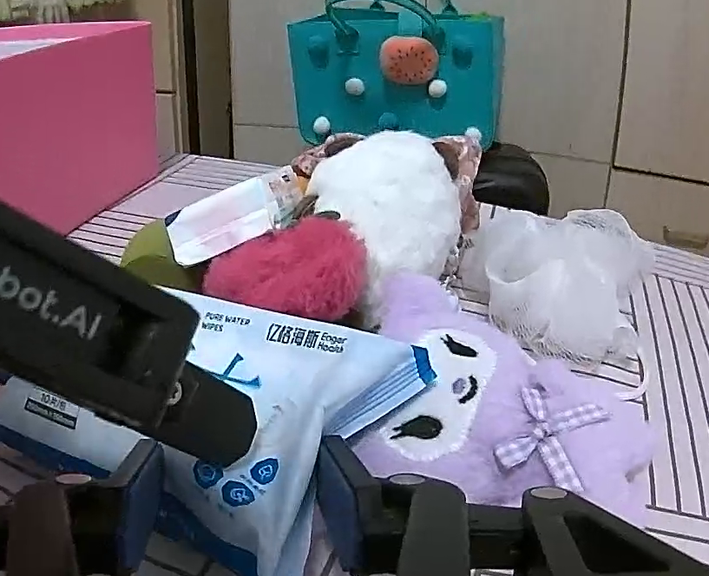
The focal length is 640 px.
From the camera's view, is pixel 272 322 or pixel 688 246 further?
pixel 688 246

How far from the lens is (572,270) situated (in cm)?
26.2

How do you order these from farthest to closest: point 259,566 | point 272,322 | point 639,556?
point 272,322 → point 259,566 → point 639,556

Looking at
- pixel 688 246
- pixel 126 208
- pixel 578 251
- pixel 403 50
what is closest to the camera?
pixel 578 251

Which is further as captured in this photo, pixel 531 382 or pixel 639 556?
pixel 531 382

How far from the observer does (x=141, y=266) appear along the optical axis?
0.257 m

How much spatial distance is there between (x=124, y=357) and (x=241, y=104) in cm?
114.3

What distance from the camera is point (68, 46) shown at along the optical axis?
309mm

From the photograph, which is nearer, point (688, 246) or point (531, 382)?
point (531, 382)

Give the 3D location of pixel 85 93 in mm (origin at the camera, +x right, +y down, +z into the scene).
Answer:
(-149, -113, 334)

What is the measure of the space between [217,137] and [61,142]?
0.997 metres

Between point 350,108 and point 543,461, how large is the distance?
32.77 inches

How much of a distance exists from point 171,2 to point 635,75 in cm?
90.3

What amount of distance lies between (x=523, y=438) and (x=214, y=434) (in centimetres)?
9.2

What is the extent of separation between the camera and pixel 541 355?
0.888ft

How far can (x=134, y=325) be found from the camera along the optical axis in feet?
0.273

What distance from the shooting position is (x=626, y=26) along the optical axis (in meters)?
0.978

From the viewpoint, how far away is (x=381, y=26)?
875 mm

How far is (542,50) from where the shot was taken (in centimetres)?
102.7

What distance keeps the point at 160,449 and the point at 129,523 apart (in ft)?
0.138

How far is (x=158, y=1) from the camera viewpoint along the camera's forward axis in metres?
1.199

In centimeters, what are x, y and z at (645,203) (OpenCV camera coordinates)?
(54.6, -15.6, 111.2)

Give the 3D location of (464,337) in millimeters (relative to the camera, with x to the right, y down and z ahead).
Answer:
(36, 16, 206)
